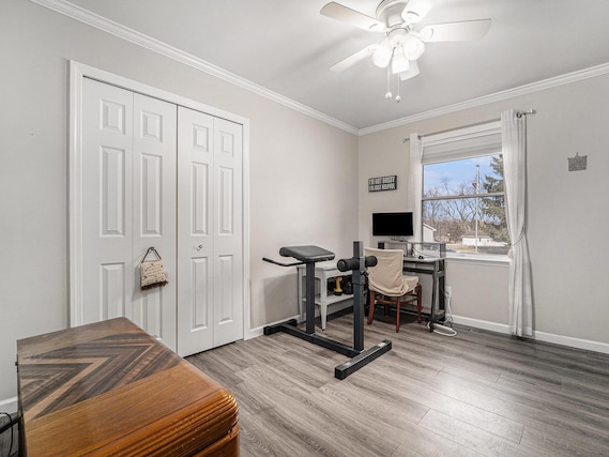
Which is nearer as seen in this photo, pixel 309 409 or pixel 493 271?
pixel 309 409

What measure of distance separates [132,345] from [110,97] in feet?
7.52

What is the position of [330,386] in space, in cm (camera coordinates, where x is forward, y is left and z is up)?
(223, -20, -119)

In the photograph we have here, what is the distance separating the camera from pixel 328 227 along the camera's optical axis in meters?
4.18

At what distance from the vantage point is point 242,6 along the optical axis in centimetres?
211

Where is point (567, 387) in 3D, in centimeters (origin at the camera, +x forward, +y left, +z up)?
(214, -198, -120)

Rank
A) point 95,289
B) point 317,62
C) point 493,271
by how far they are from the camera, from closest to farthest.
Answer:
point 95,289
point 317,62
point 493,271

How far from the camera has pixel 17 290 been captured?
78.2 inches

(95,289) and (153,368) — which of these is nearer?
(153,368)

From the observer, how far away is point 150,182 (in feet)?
8.36

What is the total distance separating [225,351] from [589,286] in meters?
3.59

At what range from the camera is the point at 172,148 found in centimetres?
268

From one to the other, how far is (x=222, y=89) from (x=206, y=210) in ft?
4.04

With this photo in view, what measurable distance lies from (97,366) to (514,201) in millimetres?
3727

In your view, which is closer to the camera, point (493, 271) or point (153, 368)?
point (153, 368)

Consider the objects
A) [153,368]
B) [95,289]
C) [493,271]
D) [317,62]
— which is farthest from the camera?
[493,271]

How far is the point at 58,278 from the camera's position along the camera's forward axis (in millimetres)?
2122

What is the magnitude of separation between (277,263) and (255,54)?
1.98 meters

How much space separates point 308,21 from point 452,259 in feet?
9.99

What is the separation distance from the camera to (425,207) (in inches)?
160

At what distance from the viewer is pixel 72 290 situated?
7.07 feet

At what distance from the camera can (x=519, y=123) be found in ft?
10.2

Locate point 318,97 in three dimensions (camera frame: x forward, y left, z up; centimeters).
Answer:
(355, -17, 156)
